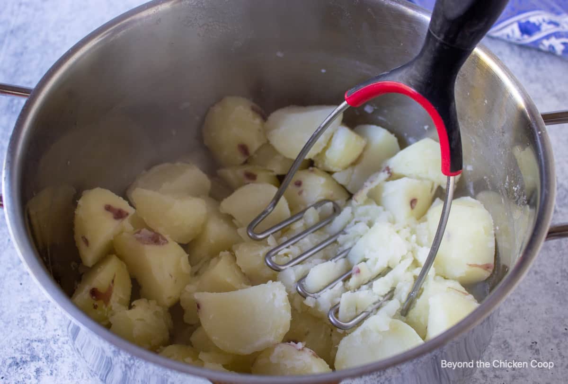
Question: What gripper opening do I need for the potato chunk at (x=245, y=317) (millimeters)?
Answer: I'd say 44 mm.

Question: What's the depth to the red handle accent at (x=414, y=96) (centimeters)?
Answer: Roughly 38 cm.

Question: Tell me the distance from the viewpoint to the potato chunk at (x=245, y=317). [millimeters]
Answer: Around 396 mm.

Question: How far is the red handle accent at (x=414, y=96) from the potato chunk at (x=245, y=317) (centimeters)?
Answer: About 13 cm.

